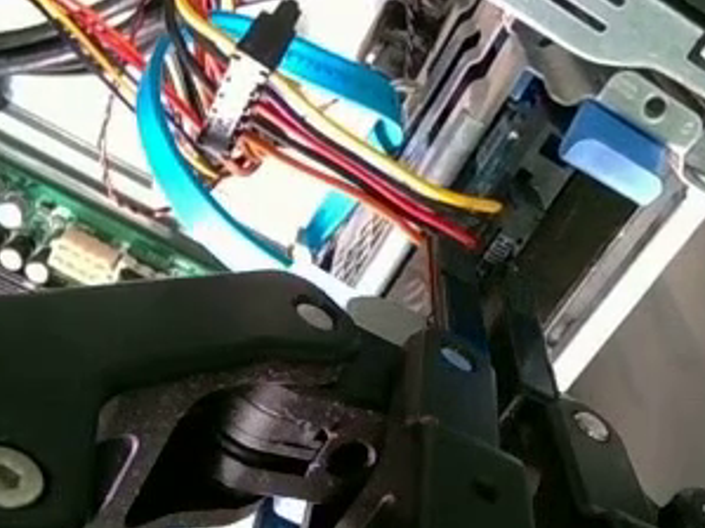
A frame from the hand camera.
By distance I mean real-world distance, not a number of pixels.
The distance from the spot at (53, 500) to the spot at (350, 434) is 4.8 cm.
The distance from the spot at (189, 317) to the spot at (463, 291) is 5.2 cm.
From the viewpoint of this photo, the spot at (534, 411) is 12.7 cm away.
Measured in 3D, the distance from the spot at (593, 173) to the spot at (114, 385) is 9.0 cm.
